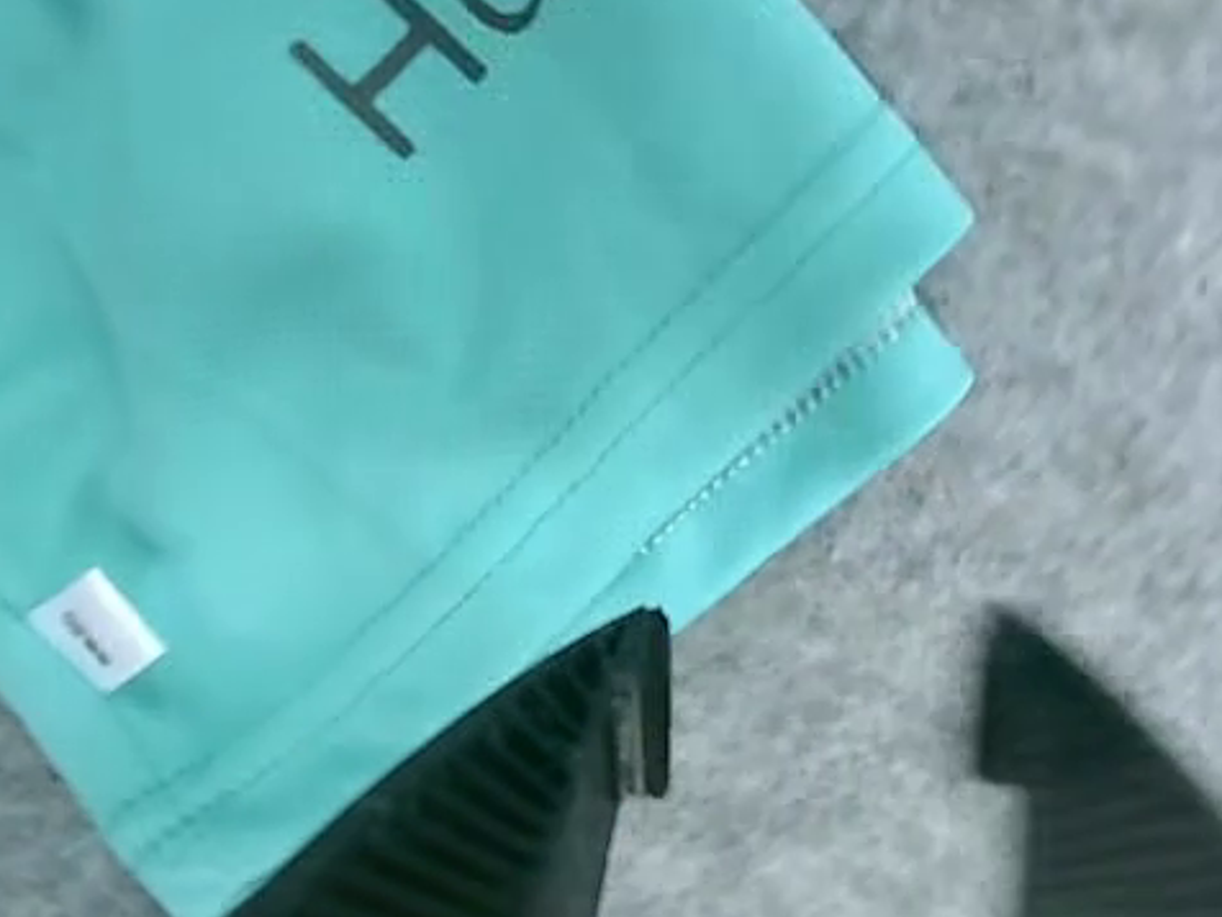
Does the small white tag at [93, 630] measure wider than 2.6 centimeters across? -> nope
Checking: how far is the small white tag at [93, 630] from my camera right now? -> 16.5 centimeters
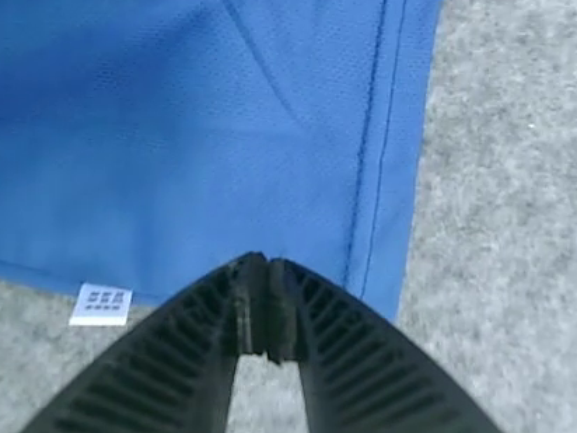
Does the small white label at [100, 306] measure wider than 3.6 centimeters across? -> nope
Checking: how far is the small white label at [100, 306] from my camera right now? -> 18.7 centimeters
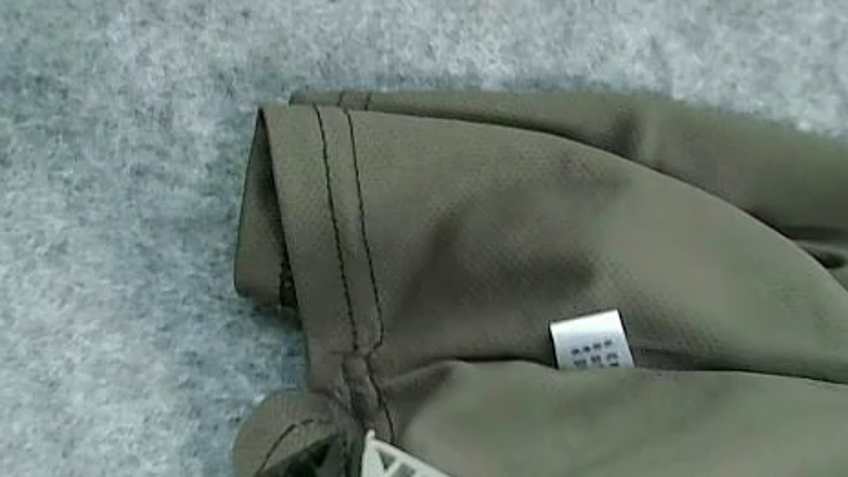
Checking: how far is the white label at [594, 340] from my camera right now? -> 20.3 centimeters
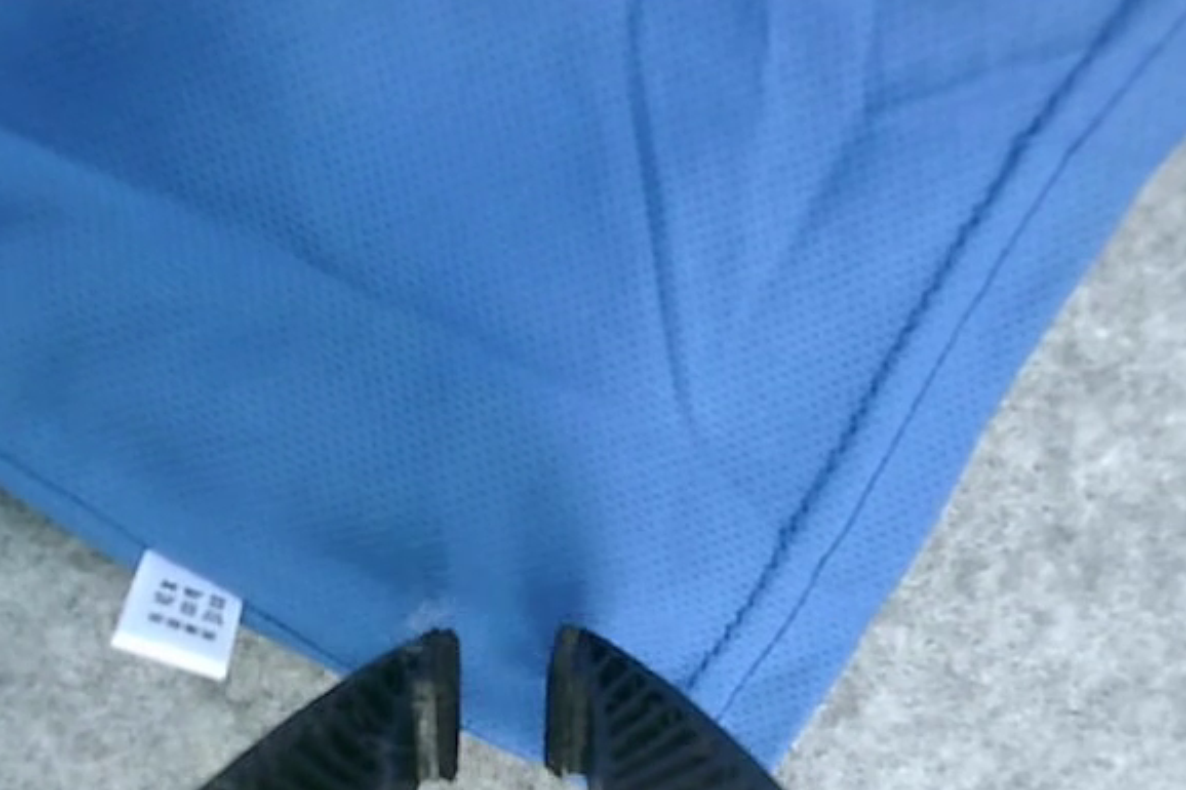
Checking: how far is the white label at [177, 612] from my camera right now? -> 14.5 centimeters
